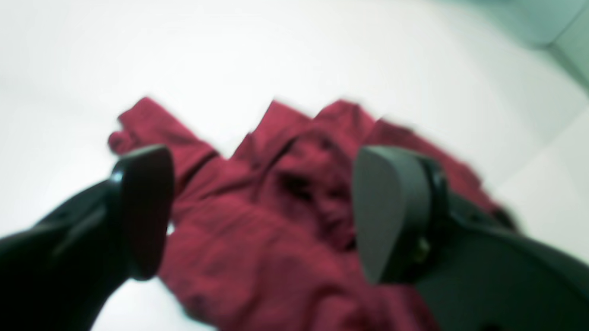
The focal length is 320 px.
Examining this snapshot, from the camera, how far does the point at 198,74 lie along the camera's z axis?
0.302 meters

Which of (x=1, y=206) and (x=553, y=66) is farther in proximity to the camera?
(x=553, y=66)

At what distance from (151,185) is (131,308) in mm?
132

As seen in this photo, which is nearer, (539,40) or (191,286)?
(191,286)

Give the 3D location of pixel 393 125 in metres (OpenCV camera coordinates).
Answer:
(0.094, -0.038, 0.323)

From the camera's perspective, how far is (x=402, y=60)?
1.332ft

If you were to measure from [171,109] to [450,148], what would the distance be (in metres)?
0.272

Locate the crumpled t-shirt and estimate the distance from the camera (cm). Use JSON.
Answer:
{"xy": [290, 256], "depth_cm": 21.1}

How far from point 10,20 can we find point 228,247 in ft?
0.961

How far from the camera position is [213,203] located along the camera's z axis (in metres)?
0.221

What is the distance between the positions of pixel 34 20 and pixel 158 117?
17.0 centimetres

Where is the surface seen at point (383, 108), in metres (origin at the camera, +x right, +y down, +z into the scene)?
(0.092, -0.059, 0.350)

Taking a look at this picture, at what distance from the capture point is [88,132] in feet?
0.773

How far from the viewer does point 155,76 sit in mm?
287

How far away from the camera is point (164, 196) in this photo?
93mm

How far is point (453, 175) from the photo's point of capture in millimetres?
308

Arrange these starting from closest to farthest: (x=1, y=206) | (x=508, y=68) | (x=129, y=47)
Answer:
(x=1, y=206), (x=129, y=47), (x=508, y=68)

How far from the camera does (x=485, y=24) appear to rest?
20.18 inches
